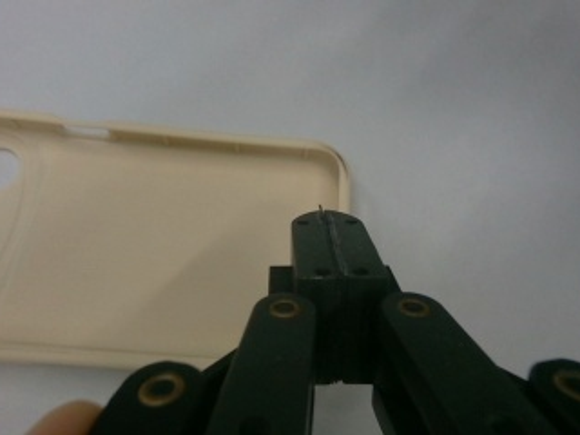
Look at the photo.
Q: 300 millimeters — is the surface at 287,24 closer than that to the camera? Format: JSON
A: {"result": true}
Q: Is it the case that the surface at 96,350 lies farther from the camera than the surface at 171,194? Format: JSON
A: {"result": false}
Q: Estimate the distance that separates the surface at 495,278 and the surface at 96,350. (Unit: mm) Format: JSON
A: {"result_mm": 140}
